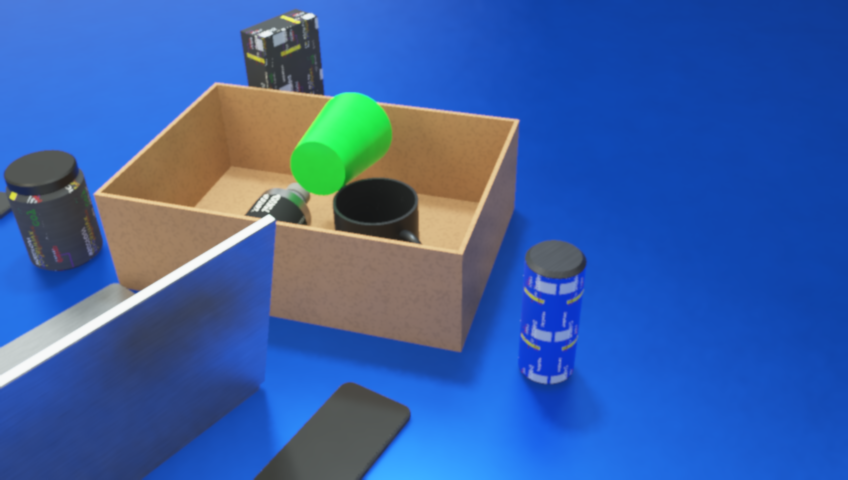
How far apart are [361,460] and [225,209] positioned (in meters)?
0.432

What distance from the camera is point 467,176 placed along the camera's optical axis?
1.025m

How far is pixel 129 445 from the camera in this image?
0.671 meters

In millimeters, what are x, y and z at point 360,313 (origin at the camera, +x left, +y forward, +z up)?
(63, 846, -73)

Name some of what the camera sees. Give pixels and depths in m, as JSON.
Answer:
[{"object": "cup", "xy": [341, 144], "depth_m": 0.868}]

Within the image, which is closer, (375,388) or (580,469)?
(580,469)

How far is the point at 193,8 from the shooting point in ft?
5.194

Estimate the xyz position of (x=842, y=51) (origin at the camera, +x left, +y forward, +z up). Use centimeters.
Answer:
(-67.7, 138.5, 30.5)

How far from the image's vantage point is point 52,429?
0.578 metres

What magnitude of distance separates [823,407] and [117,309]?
60.8 centimetres

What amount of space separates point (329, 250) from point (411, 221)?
0.313 ft

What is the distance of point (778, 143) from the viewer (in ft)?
3.779

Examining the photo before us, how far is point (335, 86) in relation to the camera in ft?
4.305

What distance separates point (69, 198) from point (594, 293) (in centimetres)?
56.5

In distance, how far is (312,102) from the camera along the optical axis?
102.7 centimetres

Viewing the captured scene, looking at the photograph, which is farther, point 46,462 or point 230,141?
point 230,141

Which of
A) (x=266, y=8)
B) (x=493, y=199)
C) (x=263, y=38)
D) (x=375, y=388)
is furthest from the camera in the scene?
(x=266, y=8)

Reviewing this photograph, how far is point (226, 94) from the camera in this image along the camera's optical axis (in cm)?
105.6
